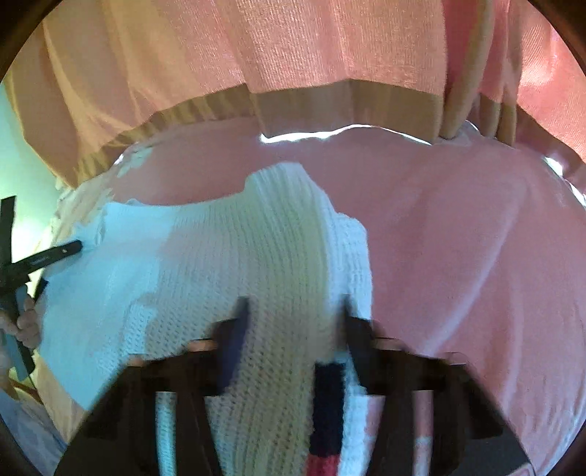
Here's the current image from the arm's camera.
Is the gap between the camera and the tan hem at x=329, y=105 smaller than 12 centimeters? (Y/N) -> N
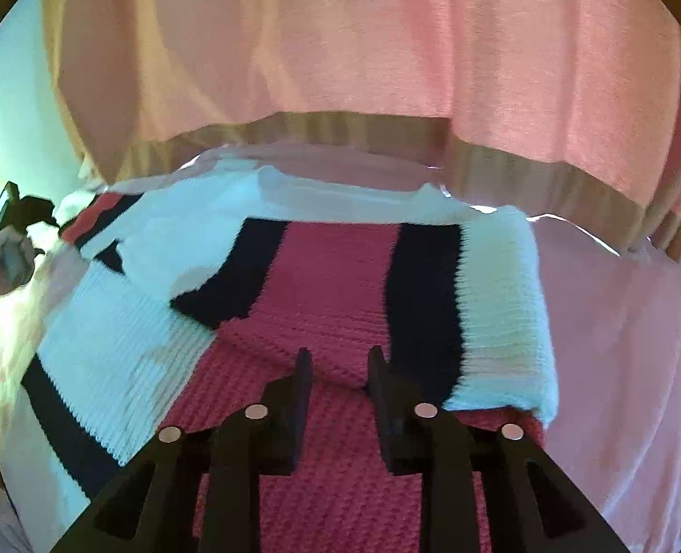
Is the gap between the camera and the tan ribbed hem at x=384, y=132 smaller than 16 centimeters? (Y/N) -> N
